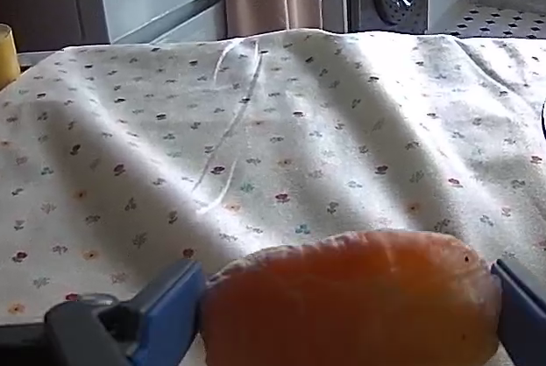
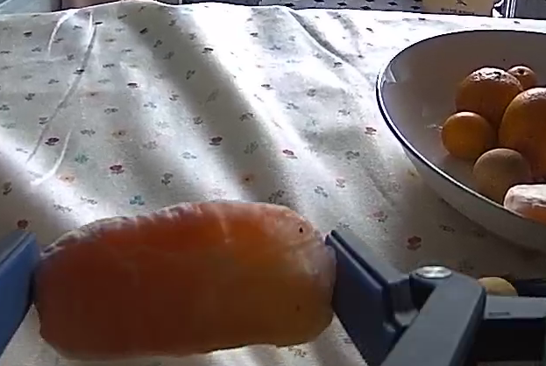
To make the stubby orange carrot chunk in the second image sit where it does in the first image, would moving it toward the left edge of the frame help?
no
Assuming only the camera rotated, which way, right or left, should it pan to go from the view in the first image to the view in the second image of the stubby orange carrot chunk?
right
